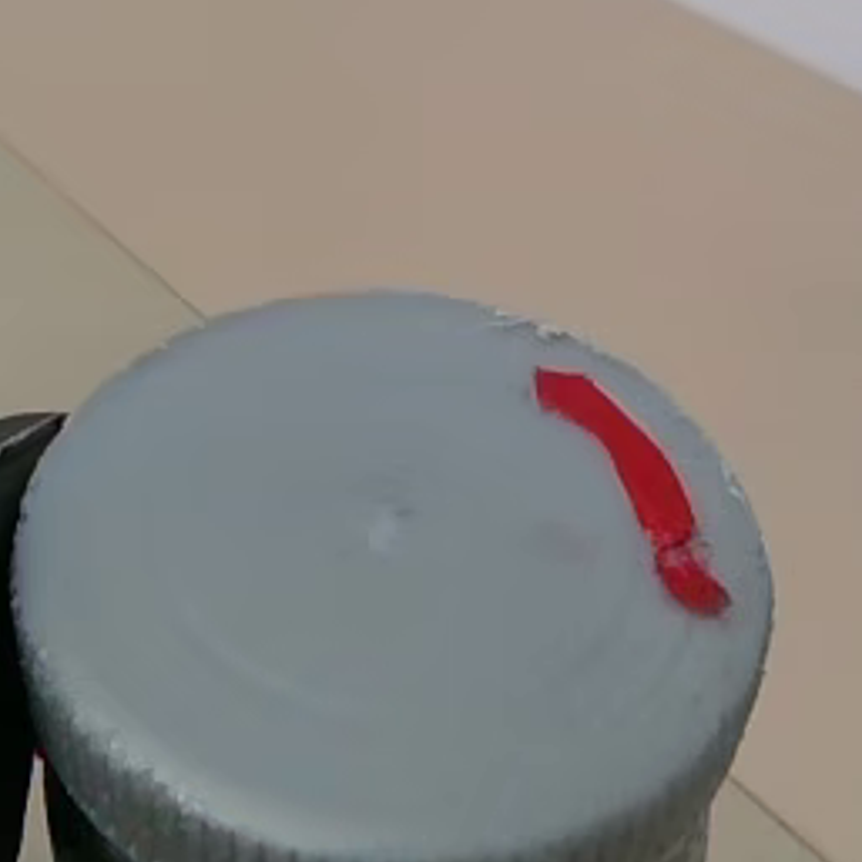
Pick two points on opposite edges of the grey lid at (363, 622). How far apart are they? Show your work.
True span ≈ 4.5 cm
Edges: (18, 622), (769, 622)
Apparent span = 769 - 18 = 751 px
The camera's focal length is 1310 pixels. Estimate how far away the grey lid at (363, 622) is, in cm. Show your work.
Depth = focal length × true span / apparent span = 1310 × 4.5 / 751 = 7.8 cm
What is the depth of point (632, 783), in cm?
7.0
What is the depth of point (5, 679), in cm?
7.8
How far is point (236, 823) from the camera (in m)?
0.063
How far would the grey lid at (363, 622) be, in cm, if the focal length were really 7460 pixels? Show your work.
Depth = focal length × true span / apparent span = 7460 × 4.5 / 751 = 44.7 cm
